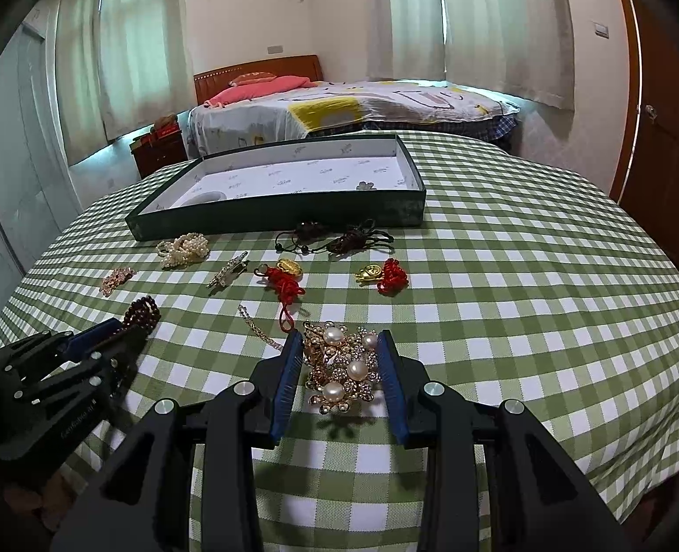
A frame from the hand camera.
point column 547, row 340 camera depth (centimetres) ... 13.1
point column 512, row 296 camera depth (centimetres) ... 16.3
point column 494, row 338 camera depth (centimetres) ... 14.0
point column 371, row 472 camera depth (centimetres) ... 9.4
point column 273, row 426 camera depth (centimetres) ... 6.2
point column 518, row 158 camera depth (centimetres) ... 39.5
